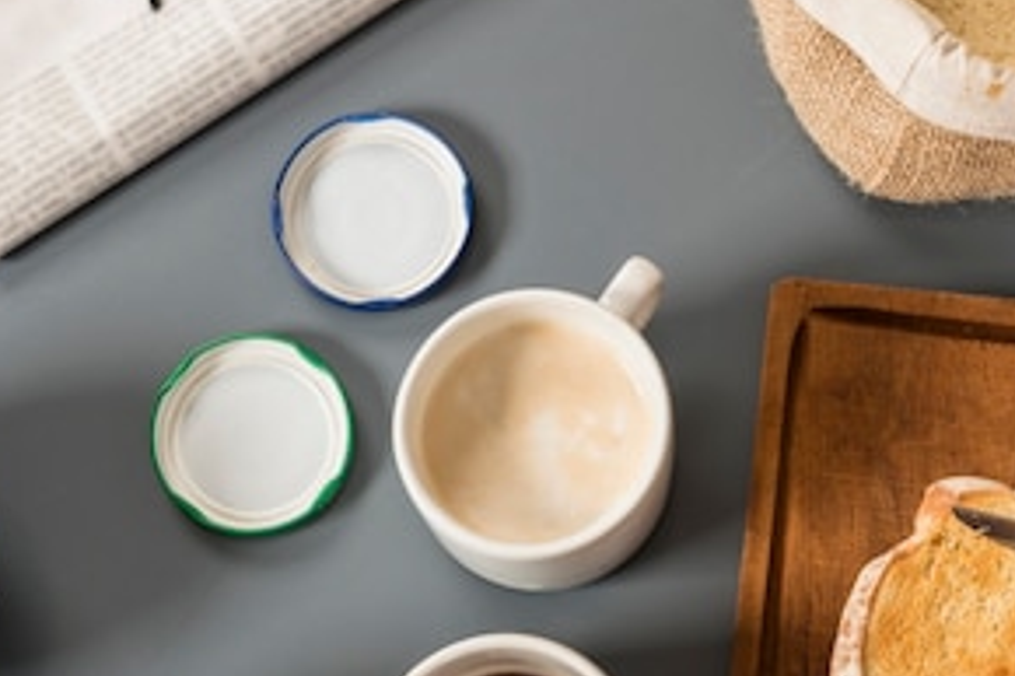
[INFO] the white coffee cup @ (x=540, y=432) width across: 9.3 centimeters.
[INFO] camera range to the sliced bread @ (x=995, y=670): 89.0 centimeters.
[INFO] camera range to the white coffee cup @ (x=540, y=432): 90.5 centimeters.
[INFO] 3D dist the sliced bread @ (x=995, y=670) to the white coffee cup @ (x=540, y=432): 16.8 centimeters.
